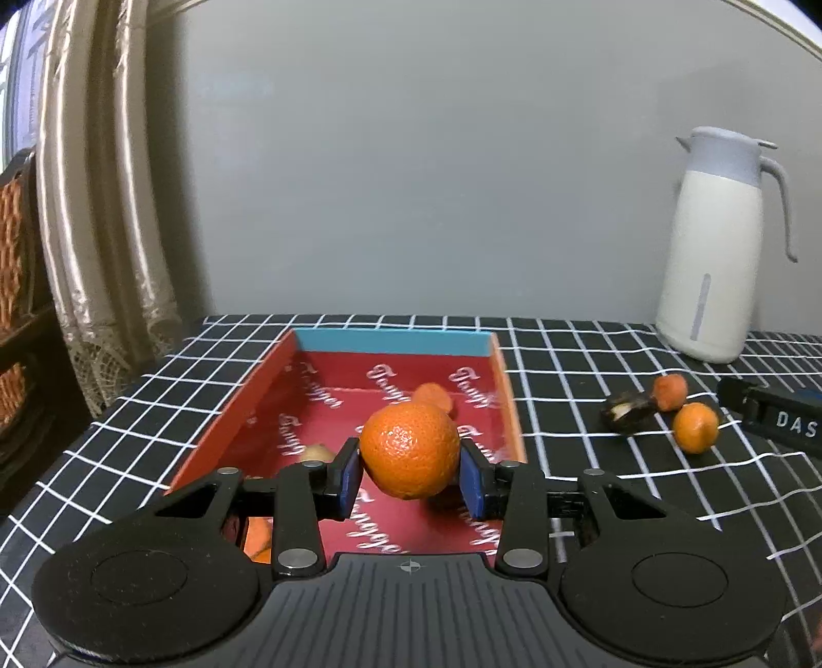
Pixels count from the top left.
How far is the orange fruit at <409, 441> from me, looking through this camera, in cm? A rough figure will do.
12 centimeters
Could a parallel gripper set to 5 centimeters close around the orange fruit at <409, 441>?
yes
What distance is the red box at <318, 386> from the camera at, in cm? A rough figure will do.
33 centimeters
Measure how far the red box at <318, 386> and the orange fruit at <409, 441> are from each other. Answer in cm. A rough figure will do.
22 centimeters
